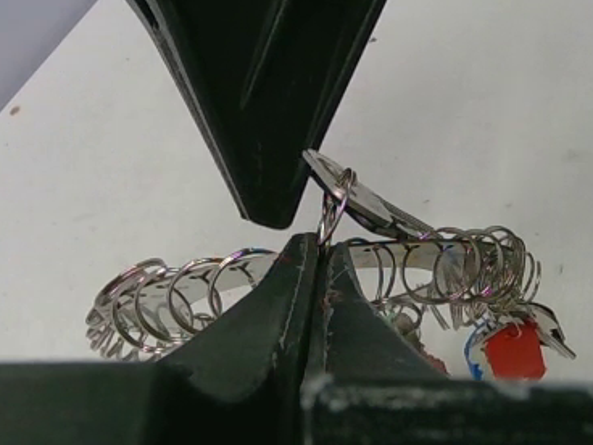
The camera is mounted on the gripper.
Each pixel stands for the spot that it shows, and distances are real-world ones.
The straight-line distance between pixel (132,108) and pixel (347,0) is 521 mm.
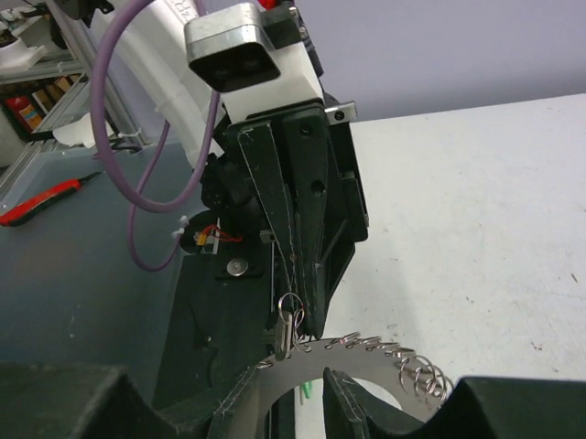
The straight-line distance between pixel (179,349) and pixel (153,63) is 313 mm.
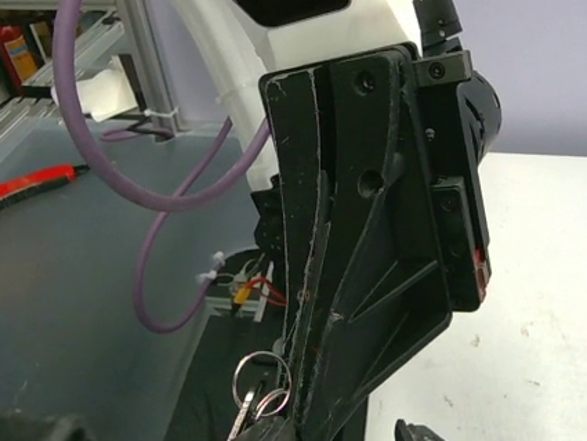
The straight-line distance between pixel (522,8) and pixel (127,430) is 576 mm.
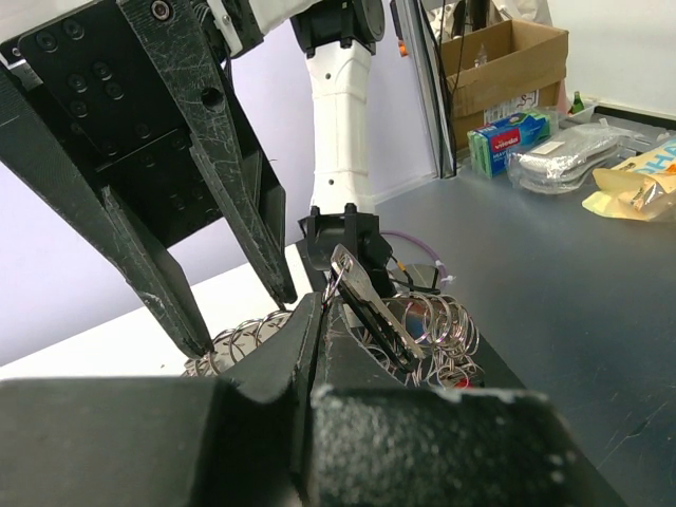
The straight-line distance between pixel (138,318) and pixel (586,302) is 684 mm.
